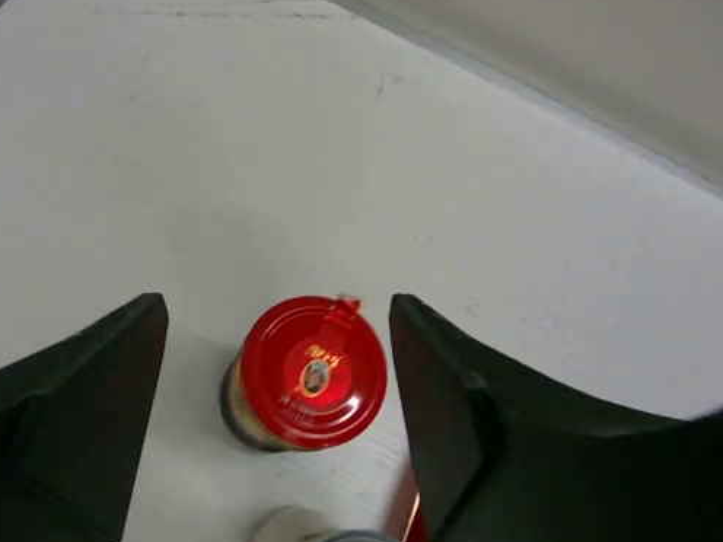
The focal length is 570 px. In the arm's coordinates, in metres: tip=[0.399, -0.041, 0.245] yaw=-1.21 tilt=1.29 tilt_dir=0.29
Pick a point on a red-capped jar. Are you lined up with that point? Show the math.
Red-capped jar: pixel (302, 388)
Where the gripper would land, going straight down: (202, 412)
Offset right in the picture: about 0.031 m
Offset up in the picture: about -0.004 m
Picture right, in the arm's axes = (cos(yaw), sin(yaw)) = (cos(-1.21), sin(-1.21)) = (0.353, -0.936)
Picture up, in the arm's axes = (-sin(yaw), cos(yaw)) = (0.936, 0.353)
Move = offset right * picture right + offset up * picture up = 0.031 * (0.353, -0.936) + (-0.004) * (0.936, 0.353) = (0.007, -0.030) m
Goal = tip + move = (0.399, -0.041) + (0.007, -0.030) = (0.406, -0.071) m
Length of the move = sqrt(0.007^2 + (-0.030)^2) = 0.031 m
Lined up (within 0.02 m)? 0.031 >= 0.02, so no
